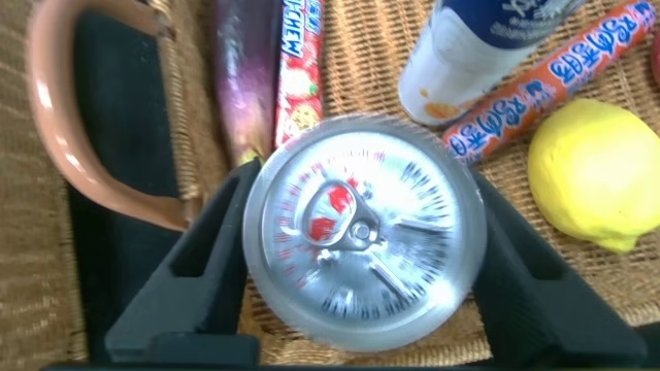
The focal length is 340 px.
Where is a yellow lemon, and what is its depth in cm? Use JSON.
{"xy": [599, 170], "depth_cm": 17.8}
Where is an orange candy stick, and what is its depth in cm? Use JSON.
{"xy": [547, 82], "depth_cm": 20.9}
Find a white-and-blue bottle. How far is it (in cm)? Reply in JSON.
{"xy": [485, 53], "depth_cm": 13.9}
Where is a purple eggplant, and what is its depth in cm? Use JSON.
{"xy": [242, 77], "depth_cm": 21.3}
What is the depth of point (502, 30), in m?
0.12
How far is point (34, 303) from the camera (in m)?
0.19
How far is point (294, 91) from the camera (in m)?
0.22
